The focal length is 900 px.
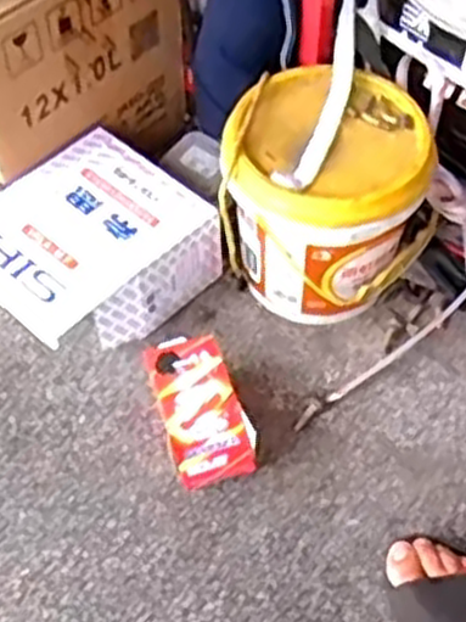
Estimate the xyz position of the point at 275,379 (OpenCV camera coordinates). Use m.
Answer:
(0.039, 0.063, 0.822)

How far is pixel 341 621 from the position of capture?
68.4cm

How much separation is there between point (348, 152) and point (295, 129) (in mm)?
52

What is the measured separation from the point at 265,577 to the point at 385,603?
97 millimetres

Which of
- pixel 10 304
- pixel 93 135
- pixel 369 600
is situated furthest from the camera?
pixel 93 135

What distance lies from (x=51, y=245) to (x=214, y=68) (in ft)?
0.716

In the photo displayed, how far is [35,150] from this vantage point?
33.08 inches

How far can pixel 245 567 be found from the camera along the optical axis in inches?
28.02

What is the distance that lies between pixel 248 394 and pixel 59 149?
0.285 meters

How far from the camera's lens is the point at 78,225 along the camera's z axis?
81.1 centimetres

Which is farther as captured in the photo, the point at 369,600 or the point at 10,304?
the point at 10,304

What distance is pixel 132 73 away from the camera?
0.901 m

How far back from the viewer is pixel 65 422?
2.609 feet

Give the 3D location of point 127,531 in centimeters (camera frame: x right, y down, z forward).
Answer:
(-8.6, 18.1, 73.3)

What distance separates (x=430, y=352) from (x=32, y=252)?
36.7 cm

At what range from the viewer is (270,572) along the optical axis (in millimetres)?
710

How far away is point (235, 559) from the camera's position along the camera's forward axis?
717 millimetres

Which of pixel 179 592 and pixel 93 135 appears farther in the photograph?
pixel 93 135

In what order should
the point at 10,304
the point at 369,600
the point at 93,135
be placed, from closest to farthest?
the point at 369,600, the point at 10,304, the point at 93,135

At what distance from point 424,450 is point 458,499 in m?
0.054

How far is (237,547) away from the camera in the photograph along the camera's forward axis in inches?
28.45

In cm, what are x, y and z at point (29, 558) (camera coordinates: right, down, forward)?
(-16.2, 19.8, 72.1)

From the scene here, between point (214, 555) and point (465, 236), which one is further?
point (465, 236)
